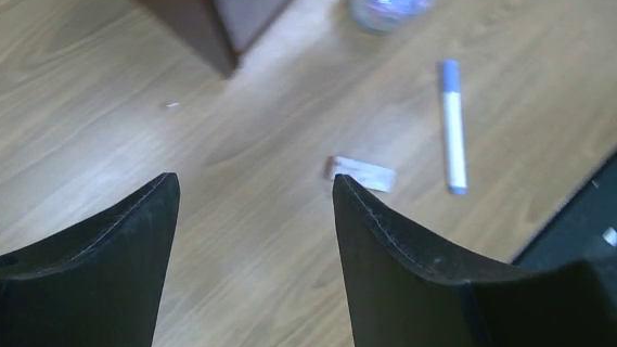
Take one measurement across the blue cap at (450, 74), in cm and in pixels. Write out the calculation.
True size: about 2.9 cm
Endpoints: (450, 60), (450, 91)
Size in pixels = 91 - 60 = 31 px
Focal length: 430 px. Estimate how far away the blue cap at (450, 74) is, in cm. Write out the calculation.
Depth = focal length * true size / size in pixels = 430 * 2.9 / 31 = 40.2 cm
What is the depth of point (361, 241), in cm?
10.2
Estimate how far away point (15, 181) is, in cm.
31.2
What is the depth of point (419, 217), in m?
0.381
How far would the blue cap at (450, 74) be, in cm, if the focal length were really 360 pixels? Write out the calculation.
Depth = focal length * true size / size in pixels = 360 * 2.9 / 31 = 33.7 cm
